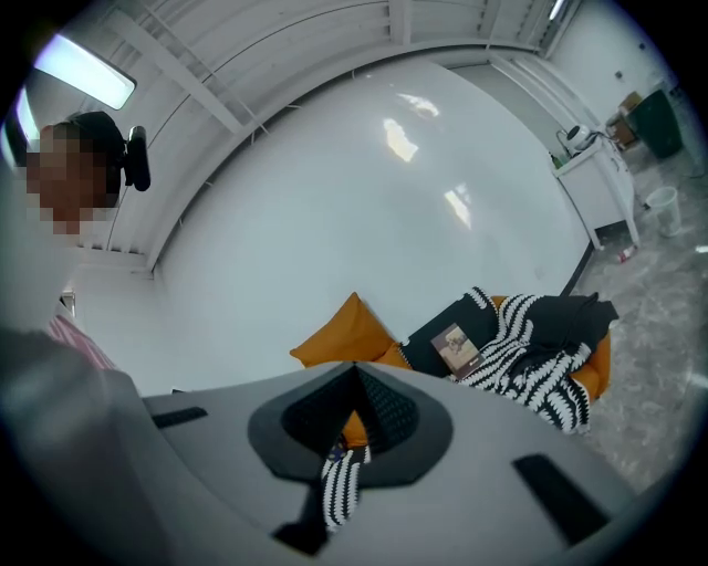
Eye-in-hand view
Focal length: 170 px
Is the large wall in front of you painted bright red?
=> No, it's white.
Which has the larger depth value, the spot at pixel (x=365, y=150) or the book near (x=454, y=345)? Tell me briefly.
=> The spot at pixel (x=365, y=150) is deeper.
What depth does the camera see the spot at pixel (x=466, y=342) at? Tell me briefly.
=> The depth is 62.9 cm.
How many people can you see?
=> You can see one person.
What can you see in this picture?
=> A fisheye view of a white-walled room shows an orange sofa with a cushion, a black-and-white patterned blanket and a book on it, a white table off to the right, and a person at the left edge.
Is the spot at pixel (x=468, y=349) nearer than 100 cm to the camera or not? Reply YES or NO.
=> YES
